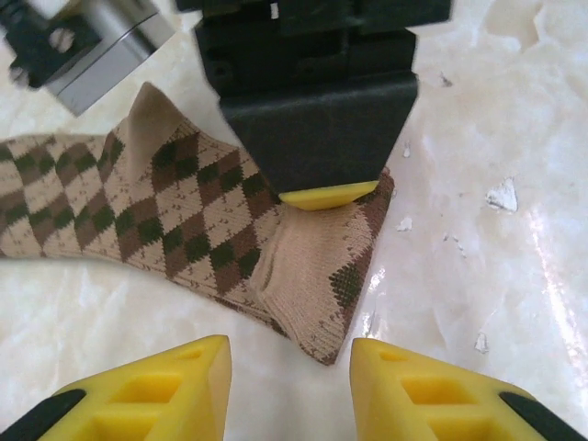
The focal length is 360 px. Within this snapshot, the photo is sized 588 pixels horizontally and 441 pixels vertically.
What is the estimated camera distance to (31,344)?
180 mm

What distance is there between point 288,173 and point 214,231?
6.3cm

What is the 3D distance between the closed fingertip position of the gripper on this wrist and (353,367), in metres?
0.02

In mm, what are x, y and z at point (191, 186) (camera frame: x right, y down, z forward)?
(-50, -19, 186)

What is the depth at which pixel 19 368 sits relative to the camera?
17.6 cm

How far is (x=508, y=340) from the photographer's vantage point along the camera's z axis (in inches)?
5.22

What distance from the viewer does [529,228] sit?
148 millimetres

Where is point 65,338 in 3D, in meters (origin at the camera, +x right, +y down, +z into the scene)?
(-0.110, 0.057, 0.177)

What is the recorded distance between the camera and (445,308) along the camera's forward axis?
0.468 ft

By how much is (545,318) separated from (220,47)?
0.15 m

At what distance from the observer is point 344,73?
0.11 meters

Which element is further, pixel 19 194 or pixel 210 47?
pixel 19 194

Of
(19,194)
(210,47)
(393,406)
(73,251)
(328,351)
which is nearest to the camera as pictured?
(393,406)

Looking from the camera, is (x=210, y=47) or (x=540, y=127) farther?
(x=540, y=127)

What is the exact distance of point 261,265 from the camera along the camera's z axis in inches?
5.66

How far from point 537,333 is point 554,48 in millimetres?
145

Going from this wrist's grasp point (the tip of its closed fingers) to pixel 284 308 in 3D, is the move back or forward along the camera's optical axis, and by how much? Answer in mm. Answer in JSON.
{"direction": "forward", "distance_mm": 39}

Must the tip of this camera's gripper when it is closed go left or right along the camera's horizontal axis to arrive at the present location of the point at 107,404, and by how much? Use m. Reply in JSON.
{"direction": "left", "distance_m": 0.031}

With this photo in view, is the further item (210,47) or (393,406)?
(210,47)

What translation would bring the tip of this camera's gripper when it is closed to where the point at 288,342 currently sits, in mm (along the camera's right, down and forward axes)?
(-1, 15, 58)

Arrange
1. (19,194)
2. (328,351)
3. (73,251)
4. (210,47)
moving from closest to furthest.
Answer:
(210,47), (328,351), (73,251), (19,194)

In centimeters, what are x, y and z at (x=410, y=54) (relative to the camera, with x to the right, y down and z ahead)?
(3.7, -5.1, 10.8)

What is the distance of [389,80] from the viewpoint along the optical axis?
0.11 metres

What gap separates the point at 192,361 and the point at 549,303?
0.13m

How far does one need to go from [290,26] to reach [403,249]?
0.345 ft

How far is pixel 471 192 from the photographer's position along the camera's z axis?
0.525 feet
